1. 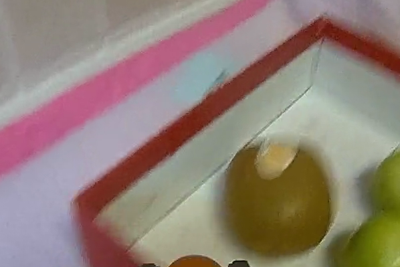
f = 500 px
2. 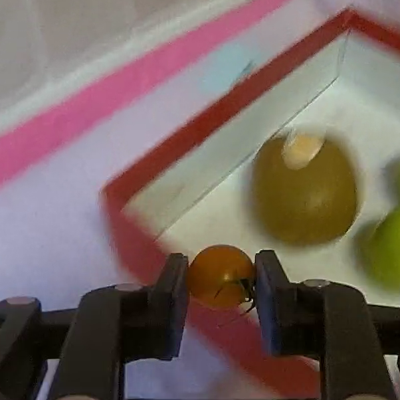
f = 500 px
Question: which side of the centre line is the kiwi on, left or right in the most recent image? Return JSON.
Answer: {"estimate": "right"}

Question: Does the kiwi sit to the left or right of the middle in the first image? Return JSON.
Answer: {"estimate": "right"}

